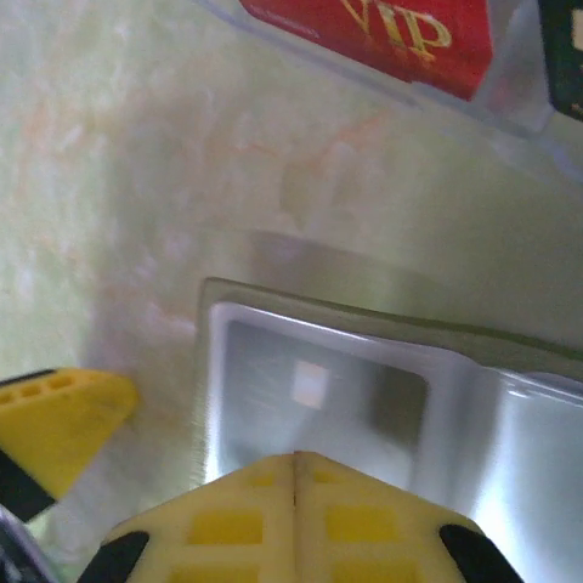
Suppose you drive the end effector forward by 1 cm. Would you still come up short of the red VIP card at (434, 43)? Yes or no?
Yes
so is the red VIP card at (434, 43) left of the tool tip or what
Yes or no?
No
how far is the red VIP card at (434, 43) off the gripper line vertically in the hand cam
Up 7.8 cm
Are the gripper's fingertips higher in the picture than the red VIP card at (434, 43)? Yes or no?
No
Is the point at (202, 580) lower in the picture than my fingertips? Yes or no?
Yes
